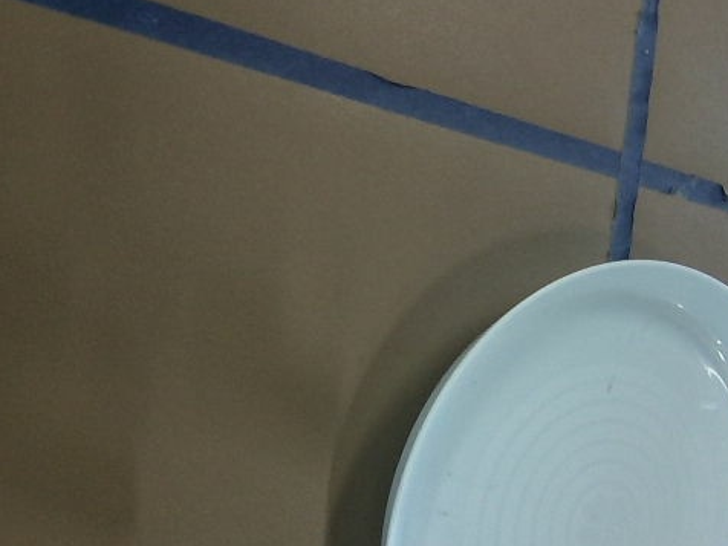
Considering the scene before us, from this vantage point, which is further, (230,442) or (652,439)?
(652,439)

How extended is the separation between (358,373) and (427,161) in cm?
6.9

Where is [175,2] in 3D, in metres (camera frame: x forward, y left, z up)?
(0.193, 0.050, 0.071)

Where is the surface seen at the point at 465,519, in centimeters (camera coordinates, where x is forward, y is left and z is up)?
(22.1, -3.2, -7.8)

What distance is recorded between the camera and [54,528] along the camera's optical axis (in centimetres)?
17.9

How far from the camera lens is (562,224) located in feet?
0.791

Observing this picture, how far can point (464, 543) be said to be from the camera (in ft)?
0.722

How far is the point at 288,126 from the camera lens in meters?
0.204

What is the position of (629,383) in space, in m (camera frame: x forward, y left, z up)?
(0.248, -0.094, -0.039)

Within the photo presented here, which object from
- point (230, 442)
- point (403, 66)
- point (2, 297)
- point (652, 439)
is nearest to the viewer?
point (2, 297)

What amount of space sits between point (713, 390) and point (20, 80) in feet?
0.817

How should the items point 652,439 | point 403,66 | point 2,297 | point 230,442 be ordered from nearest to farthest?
1. point 2,297
2. point 230,442
3. point 403,66
4. point 652,439

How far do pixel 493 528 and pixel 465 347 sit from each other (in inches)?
2.32

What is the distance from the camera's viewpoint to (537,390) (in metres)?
0.232

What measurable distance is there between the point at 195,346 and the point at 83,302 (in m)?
0.030

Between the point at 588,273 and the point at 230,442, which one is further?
the point at 588,273

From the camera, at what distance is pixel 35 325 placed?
178mm

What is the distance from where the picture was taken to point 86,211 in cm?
18.3

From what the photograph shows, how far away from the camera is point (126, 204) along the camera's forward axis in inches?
7.36

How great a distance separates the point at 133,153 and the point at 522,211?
12.2cm

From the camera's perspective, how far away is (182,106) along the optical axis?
193 mm

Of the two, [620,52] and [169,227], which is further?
[620,52]

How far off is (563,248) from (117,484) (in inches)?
6.16
